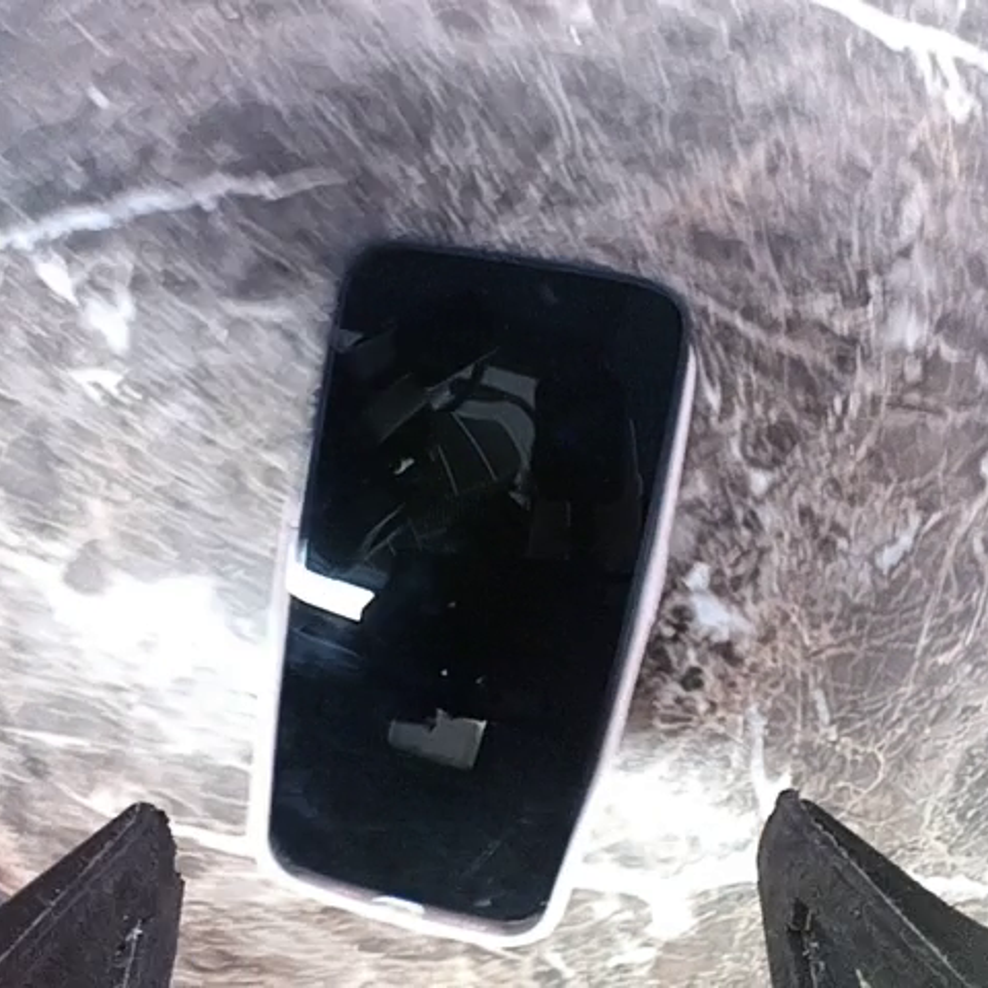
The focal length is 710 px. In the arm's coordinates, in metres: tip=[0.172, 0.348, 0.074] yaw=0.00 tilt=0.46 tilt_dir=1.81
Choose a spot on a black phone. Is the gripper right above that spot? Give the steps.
Black phone: at (476, 536)
Going straight down, the gripper lands at: (499, 745)
Offset right in the picture ≈ -0.005 m
Offset up in the picture ≈ 0.044 m
Picture right, in the arm's axes = (cos(yaw), sin(yaw)) = (cos(0.00), sin(0.00)) = (1.000, 0.000)
Picture up, in the arm's axes = (-sin(yaw), cos(yaw)) = (0.000, 1.000)
Move = offset right * picture right + offset up * picture up = -0.005 * (1.000, 0.000) + 0.044 * (0.000, 1.000) = (-0.005, 0.044) m
Target = tip + move = (0.172, 0.348) + (-0.005, 0.044) = (0.167, 0.392) m
Length of the move = sqrt((-0.005)^2 + 0.044^2) = 0.044 m
Lined up (within 0.02 m)? 0.044 >= 0.02, so no
